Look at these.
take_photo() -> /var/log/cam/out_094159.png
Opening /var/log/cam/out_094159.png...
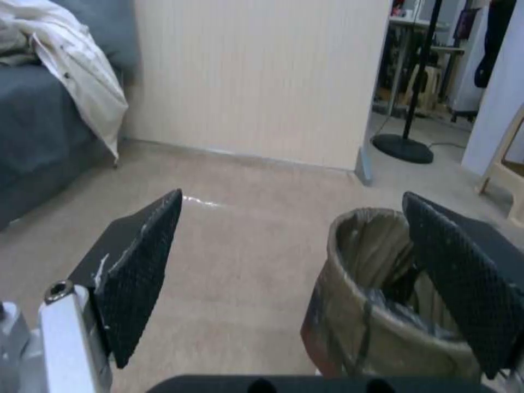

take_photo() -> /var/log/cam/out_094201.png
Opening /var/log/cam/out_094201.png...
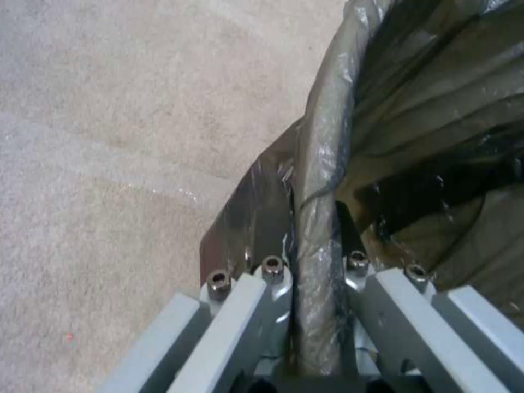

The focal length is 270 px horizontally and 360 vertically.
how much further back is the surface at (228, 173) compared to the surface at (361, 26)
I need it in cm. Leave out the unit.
32.8

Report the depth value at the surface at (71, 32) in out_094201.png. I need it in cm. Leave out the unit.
43.8

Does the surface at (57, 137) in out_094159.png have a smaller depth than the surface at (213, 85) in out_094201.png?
no

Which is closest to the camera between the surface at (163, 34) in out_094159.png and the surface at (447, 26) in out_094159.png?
surface at (163, 34) in out_094159.png

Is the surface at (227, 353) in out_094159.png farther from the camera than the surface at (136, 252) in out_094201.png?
yes

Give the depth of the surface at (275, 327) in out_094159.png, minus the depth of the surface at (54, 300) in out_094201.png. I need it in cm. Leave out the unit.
29.9

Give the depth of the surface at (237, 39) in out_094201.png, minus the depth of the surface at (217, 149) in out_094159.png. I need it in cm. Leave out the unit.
-72.4

